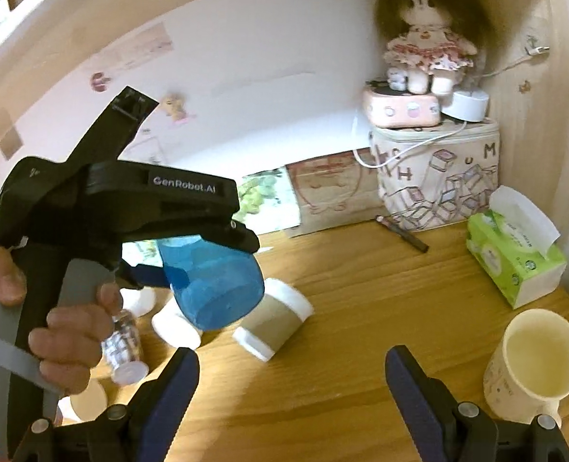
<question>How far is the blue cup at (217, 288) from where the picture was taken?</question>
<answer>18 centimeters.</answer>
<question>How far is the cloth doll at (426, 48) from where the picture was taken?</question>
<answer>31 centimeters.</answer>
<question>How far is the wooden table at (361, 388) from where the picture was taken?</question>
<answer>27 centimeters.</answer>
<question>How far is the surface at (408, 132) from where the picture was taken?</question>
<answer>35 centimeters.</answer>
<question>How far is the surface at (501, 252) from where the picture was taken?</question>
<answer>28 centimeters.</answer>
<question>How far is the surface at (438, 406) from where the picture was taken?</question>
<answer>7 centimeters.</answer>
